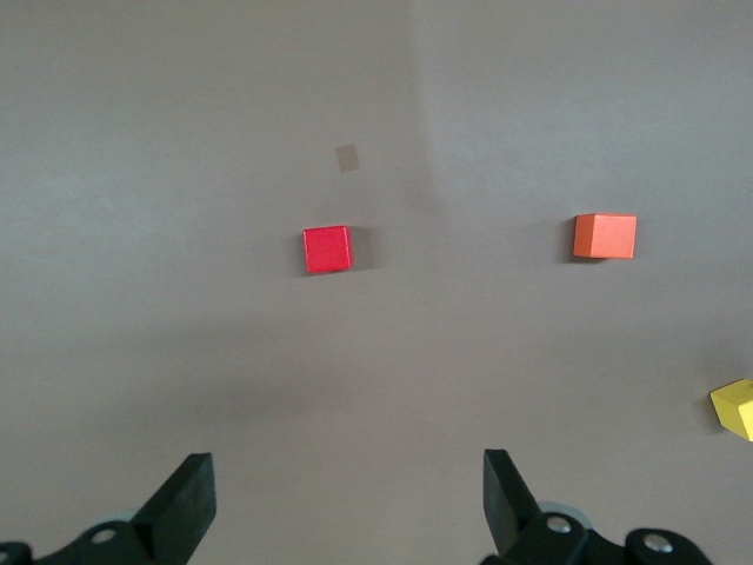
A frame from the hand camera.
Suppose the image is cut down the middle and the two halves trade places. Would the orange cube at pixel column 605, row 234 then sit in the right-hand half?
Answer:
no
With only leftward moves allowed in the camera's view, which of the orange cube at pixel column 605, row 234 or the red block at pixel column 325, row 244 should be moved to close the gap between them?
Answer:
the orange cube
